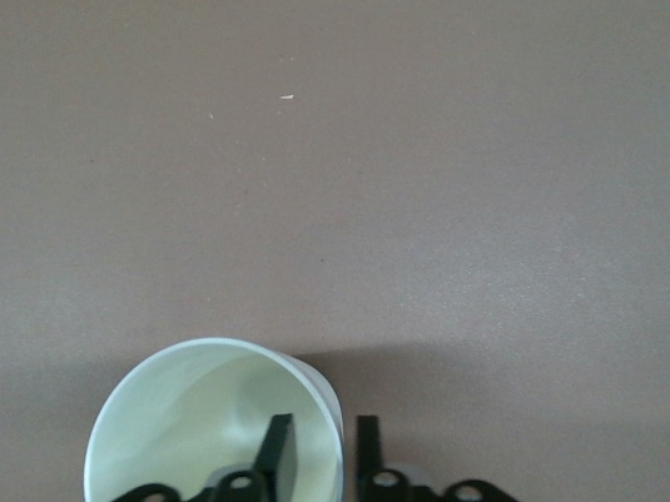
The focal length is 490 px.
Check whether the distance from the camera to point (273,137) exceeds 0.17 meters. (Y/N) Y
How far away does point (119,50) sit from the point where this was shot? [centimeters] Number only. 26.0
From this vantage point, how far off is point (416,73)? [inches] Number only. 9.3
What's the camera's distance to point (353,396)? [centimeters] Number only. 21.4
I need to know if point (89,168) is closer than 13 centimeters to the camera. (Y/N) N
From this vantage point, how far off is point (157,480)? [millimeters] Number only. 157
